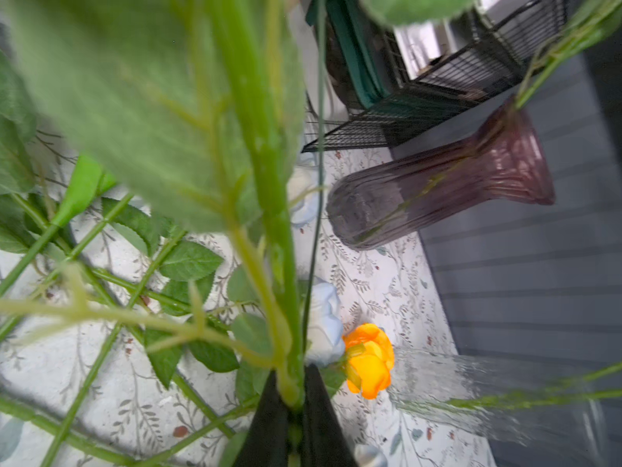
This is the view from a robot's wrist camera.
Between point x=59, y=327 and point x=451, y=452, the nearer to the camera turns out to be point x=59, y=327.
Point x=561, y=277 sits 0.428 m from the camera.
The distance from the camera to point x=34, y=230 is 0.157 m.
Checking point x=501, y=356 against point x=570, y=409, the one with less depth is point x=570, y=409.
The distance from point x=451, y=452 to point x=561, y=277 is 0.311 m.
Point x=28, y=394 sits 0.150 m from the camera.
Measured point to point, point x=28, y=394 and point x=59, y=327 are 0.037 m apart.
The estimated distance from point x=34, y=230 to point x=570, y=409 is 0.433 m.
